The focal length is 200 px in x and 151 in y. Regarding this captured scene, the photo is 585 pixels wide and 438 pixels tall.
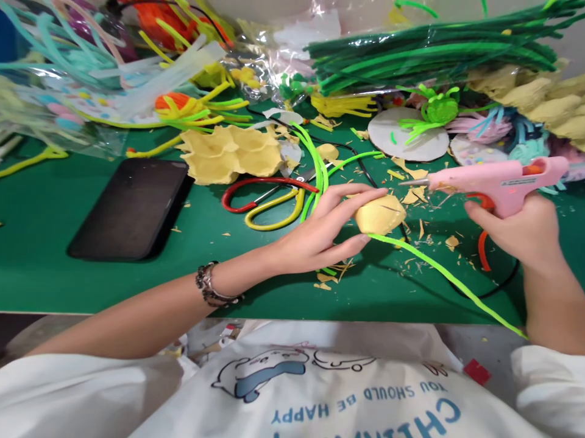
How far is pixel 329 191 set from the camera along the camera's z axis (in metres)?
0.168

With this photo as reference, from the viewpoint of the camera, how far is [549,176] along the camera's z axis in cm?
10.5

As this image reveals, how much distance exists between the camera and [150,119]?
1.176ft

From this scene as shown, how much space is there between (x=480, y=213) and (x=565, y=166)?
0.077 metres

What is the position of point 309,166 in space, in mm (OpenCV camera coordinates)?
(25, -103, 297)

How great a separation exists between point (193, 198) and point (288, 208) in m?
0.122

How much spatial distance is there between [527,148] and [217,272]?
1.515 ft

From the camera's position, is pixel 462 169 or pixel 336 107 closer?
pixel 462 169

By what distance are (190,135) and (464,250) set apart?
1.361 ft

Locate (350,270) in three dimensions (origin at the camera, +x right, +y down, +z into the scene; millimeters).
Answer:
(70, 84, 233)

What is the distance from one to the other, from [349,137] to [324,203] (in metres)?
0.225

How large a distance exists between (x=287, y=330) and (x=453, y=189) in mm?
290

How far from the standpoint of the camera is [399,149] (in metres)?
0.284

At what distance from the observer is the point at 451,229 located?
0.231m

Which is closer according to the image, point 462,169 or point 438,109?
point 462,169

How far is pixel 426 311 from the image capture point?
0.658ft

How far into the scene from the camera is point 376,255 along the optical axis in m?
0.233

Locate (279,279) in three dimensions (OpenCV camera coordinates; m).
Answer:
(-0.012, 0.092, 0.245)

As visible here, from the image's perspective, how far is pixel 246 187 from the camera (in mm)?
299

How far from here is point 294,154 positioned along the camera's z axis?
30.5 centimetres
